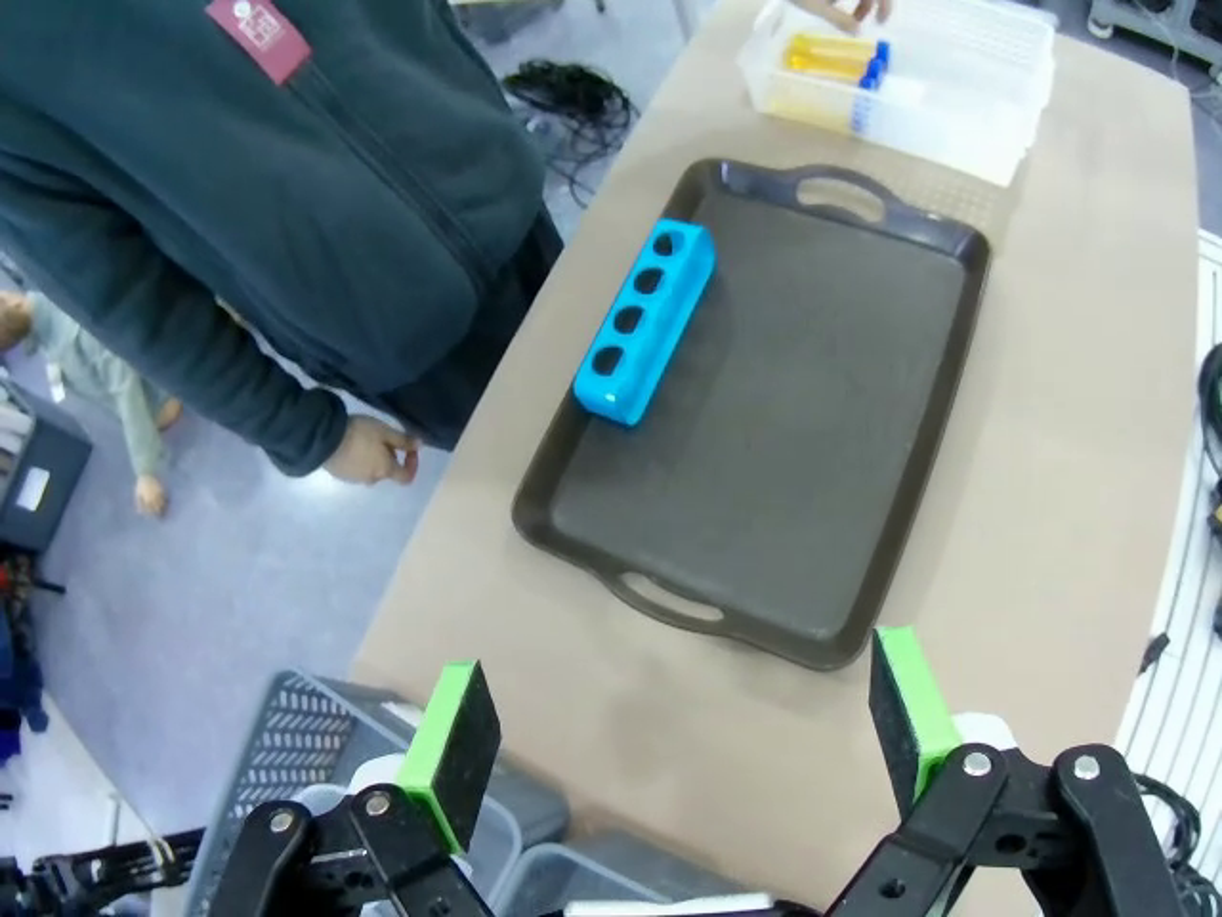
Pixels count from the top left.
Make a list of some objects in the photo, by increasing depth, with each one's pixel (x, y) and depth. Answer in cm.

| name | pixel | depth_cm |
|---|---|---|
| gray plastic basket | [673, 877] | 39.1 |
| gray plastic basket | [545, 879] | 40.2 |
| gray plastic basket | [308, 730] | 48.6 |
| dark brown serving tray | [766, 495] | 51.8 |
| blue block with holes | [646, 321] | 52.6 |
| black cable bundle | [1209, 379] | 53.9 |
| white plastic bin | [967, 85] | 59.4 |
| black cable bundle | [594, 115] | 181.3 |
| dark gray storage box | [44, 472] | 196.8 |

